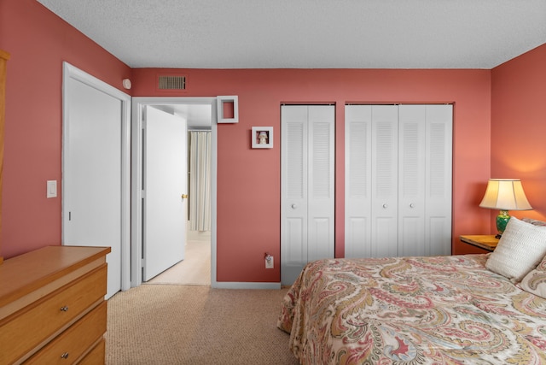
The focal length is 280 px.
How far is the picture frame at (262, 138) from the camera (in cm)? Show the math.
Edges: (251, 137), (273, 137)
Actual size: about 24.7 cm
Size in the image = 273 - 251 = 22 px
Depth = focal length * actual size / size in the image = 280 * 24.7 / 22 = 314.4 cm
